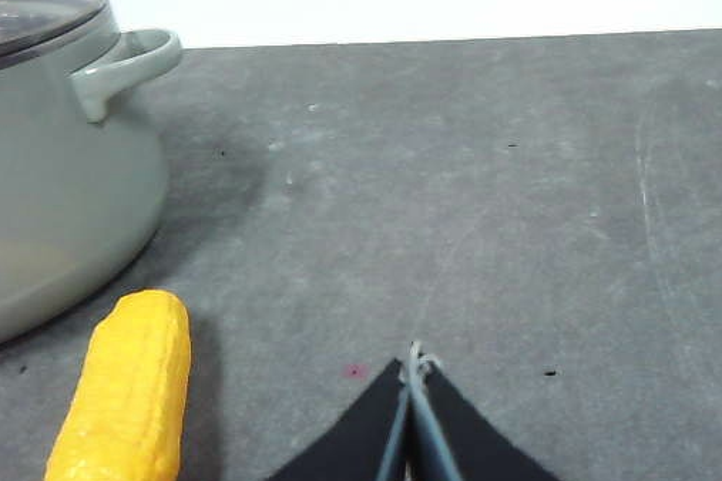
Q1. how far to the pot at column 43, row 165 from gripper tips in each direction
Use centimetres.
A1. Left by 17 cm / up by 0 cm / forward by 18 cm.

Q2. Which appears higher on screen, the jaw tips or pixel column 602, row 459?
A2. The jaw tips.

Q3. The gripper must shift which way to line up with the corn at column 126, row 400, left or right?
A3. Left.

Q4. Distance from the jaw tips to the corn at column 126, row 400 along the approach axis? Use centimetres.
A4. ~10 cm.

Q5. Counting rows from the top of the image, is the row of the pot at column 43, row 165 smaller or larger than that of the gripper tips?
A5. Smaller.

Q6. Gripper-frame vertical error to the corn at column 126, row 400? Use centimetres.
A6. Down by 6 cm.

